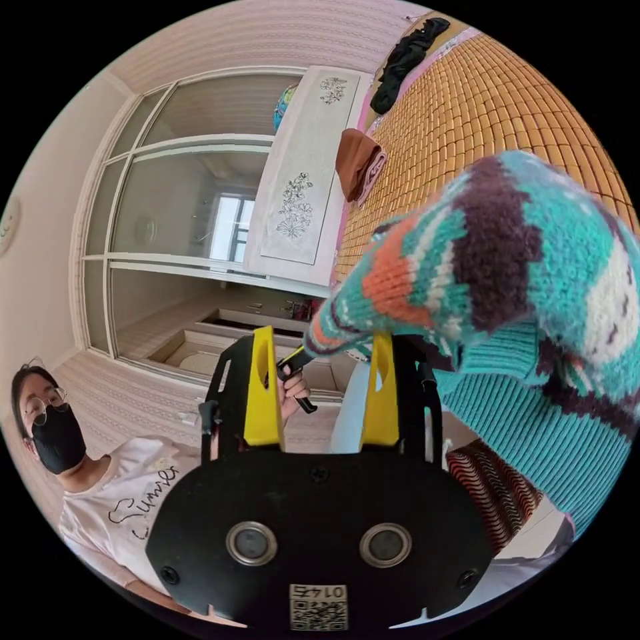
**What is the Euclidean distance between pixel column 314, row 289 and pixel column 239, row 443, in metres? A rough figure will do.**
Somewhere around 1.18 m.

**What is the Euclidean distance between pixel column 270, row 415 and pixel column 369, row 170, in metres? A rough figure will do.**
Somewhere around 0.80 m.

**What is the Euclidean distance between pixel column 263, row 213 and pixel column 175, row 371, in metres? A rough figure will do.**
Somewhere around 1.47 m.

**How far is pixel column 263, row 213 from where the picture was taken, in metres? A rough figure will do.**
0.96 m.

**Camera distance of pixel column 314, row 289, in metres? A rough figure will do.**
Around 1.20 m.

**Compute the depth of pixel column 319, row 399 in camera coordinates. Give it in metres. A rough figure will do.**
1.71 m from the camera.

**From the camera, how far is pixel column 239, row 443, in metres? A rough figure will do.**
That's 0.06 m.

